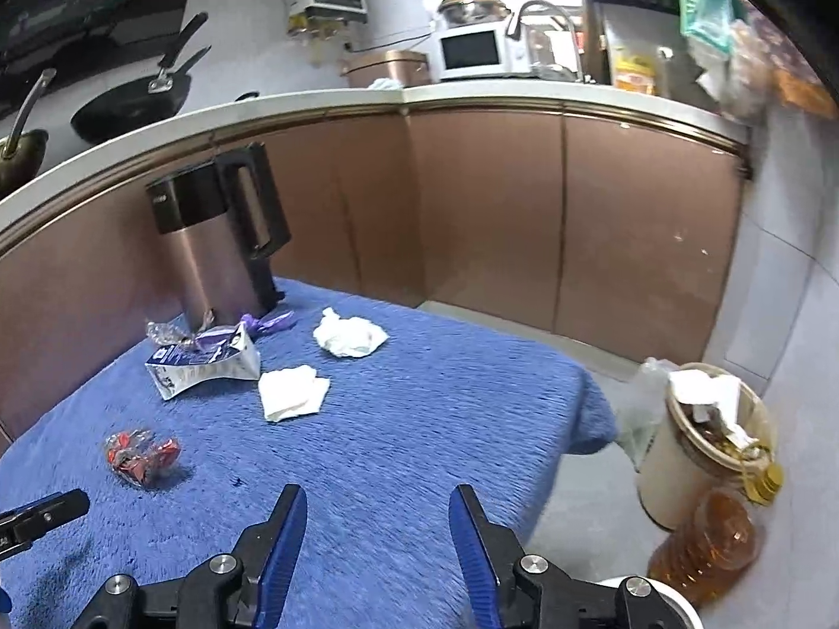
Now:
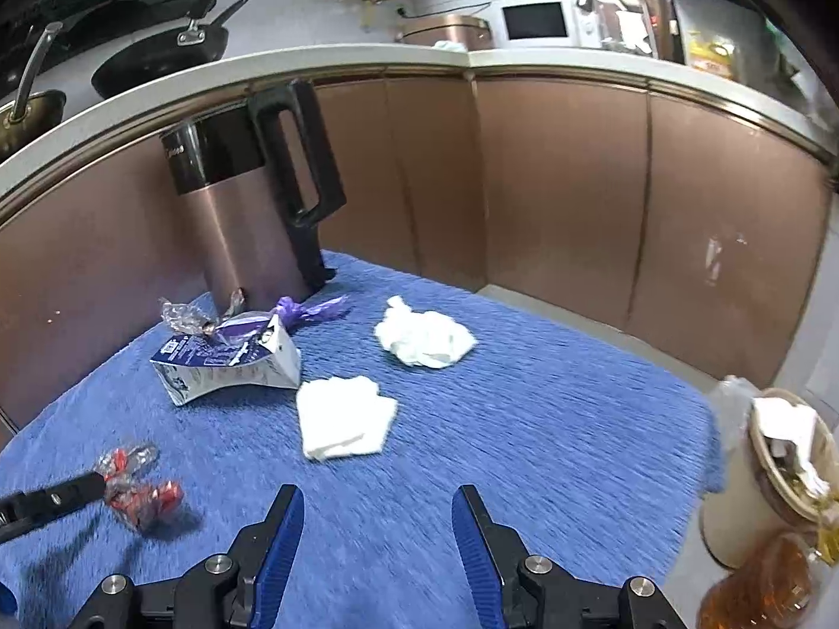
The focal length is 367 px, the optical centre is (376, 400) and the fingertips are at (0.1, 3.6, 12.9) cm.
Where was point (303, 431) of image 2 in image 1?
[264, 406]
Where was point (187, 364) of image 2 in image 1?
[176, 364]
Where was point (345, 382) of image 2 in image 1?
[293, 370]
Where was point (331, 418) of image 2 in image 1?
[283, 393]
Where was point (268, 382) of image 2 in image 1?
[237, 375]
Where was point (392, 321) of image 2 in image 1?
[325, 326]
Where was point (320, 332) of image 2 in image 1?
[274, 340]
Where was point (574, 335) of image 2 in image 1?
[468, 327]
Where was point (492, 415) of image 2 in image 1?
[397, 383]
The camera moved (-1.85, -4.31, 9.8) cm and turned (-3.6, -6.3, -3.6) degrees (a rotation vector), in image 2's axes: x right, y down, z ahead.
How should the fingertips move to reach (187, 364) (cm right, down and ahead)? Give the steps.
Same point in image 1: (176, 364)
Lens distortion: too large to triangulate
Depth ≈ 26.2 cm
Right of the camera ≈ -15.0 cm
Down from the camera ≈ -2.9 cm
From the fingertips = (right, down, depth) - fingertips = (-15.0, -2.9, 26.2) - (0.1, 3.6, 12.9) = (-15.1, -6.5, 13.3) cm
Would closing now pinch that exact spot? no
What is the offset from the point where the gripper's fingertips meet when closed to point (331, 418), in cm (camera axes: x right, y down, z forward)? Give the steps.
Same point in image 1: (283, 393)
Lens distortion: small
With the camera's turn undone = (283, 393) rotated by (3.6, 6.3, 3.6) degrees = (326, 366)
Disparity in y = 366 - 418 = -52 px
Pixels from centre = 366 - 400 = -34 px
Depth = (focal length * move down - pixels from centre * move ahead) / disparity = (367 * (-4.31) - (-34) * 9.8) / (-52) = (-1581.77 - (-333.2)) / (-52) = -1248.57 / (-52) = 24.0 cm
Right of the camera = (x - centre x) * depth / focal length = (331 - 376) * 24.0 / 367 = -2.9 cm
Down from the camera = (y - centre y) * depth / focal length = (418 - 400) * 24.0 / 367 = 1.2 cm
From the fingertips = (right, down, depth) - fingertips = (-2.9, 1.2, 24.0) - (0.1, 3.6, 12.9) = (-3.0, -2.4, 11.1) cm
Would closing now pinch that exact spot? no
